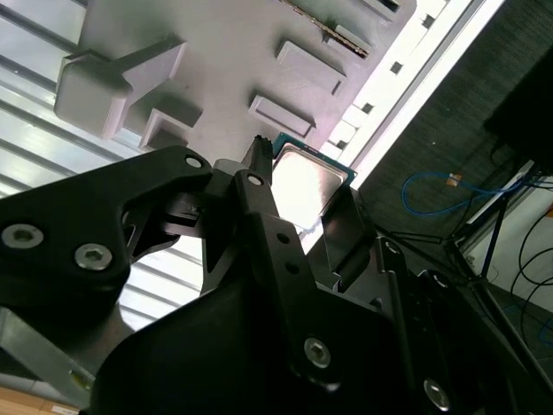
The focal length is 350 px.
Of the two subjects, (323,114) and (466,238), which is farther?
(466,238)

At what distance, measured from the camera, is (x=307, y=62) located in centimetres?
27.5

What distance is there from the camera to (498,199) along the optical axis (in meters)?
1.06

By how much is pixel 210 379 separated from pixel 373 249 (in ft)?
0.27

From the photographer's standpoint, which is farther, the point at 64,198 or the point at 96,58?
the point at 96,58

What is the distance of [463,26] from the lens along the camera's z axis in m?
0.27

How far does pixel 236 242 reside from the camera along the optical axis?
10.1 cm

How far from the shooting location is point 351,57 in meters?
0.28

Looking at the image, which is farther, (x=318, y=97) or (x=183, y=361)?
(x=318, y=97)

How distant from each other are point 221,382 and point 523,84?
1367 millimetres

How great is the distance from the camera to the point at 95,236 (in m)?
0.07

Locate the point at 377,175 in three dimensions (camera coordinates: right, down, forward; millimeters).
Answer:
(375, -120, 1294)

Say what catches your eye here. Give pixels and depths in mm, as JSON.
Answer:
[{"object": "cpu", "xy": [305, 182], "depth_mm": 161}, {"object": "tray", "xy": [226, 56], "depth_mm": 281}]

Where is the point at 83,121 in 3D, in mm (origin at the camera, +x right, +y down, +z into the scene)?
(-93, -41, 168)

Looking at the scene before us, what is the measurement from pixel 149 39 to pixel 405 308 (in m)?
0.28

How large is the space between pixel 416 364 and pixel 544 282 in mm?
1670

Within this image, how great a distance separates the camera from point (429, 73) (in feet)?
0.96

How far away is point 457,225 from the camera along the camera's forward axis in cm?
128.5
